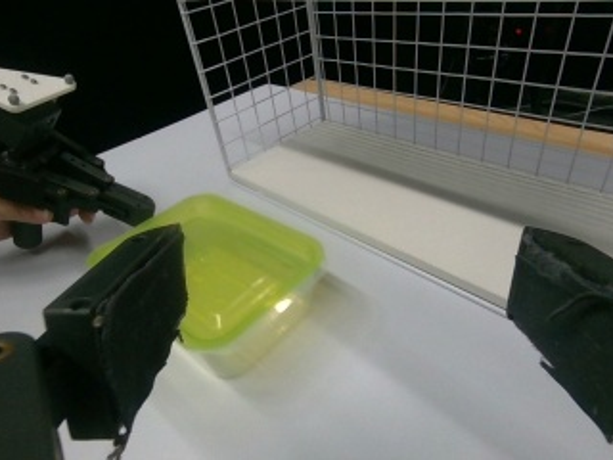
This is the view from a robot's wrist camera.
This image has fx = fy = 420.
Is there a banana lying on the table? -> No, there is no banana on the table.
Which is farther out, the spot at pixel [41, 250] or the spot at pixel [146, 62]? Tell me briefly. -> That's the spot at pixel [146, 62].
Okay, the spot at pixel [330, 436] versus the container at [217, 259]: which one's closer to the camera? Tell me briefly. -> Should be the spot at pixel [330, 436].
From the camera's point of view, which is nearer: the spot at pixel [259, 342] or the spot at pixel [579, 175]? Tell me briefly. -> That would be the spot at pixel [259, 342].
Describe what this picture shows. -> A clear plastic box with a yellow-green lid sits on a pale table between dark gripper jaws, with a wire mesh rack behind it and another black hand-held device at the left.
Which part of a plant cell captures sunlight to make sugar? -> The chloroplast captures sunlight to make sugar.
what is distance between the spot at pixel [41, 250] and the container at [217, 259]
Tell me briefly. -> That's roughly 195 millimeters.
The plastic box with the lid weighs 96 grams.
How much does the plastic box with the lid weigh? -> The plastic box with the lid weighs 96 grams.
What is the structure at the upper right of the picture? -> A wire mesh rack
